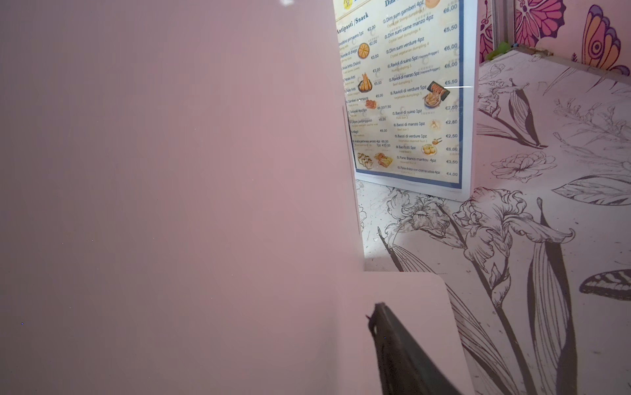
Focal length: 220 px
1. Which side of the fingers is the menu at (399, 39) on, and how far over?
right: 11.9 centimeters
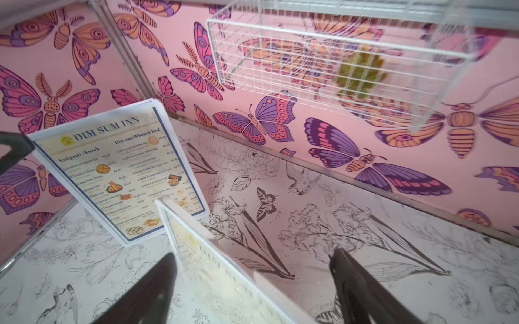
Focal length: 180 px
2. Which side of the fingers is the menu at (114, 155) on, and how far over?
left: 27.9 centimeters
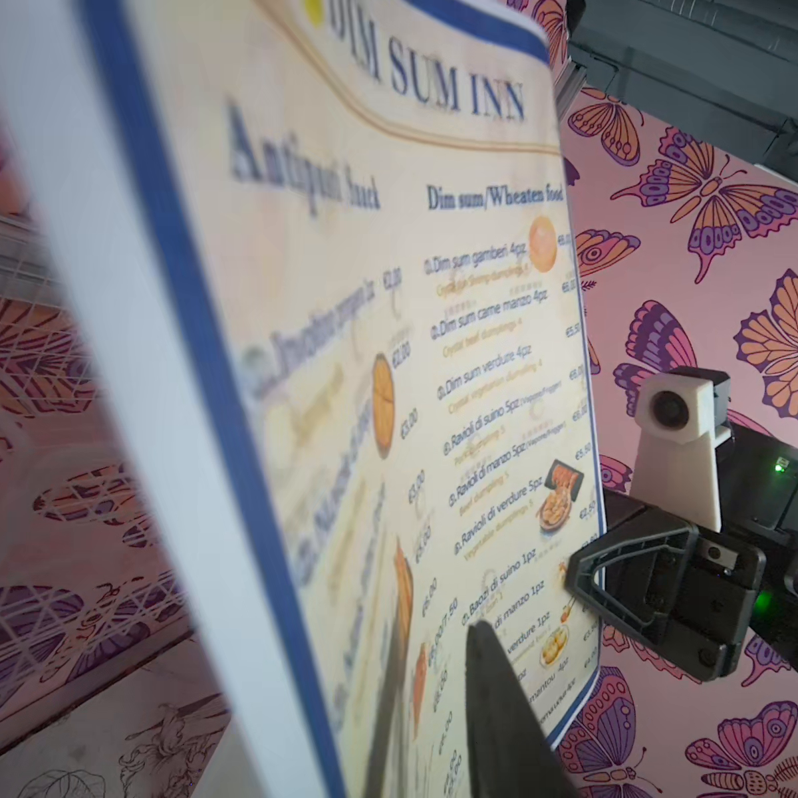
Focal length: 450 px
3. Which side of the fingers is the menu at (358, 123) on, and how far over?
left: 1.4 centimeters
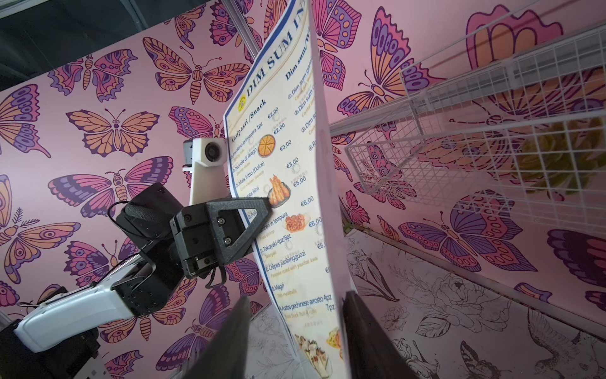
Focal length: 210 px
4. Which side of the fingers is the menu at (276, 121) on, and how far over?
left: 2.1 centimeters
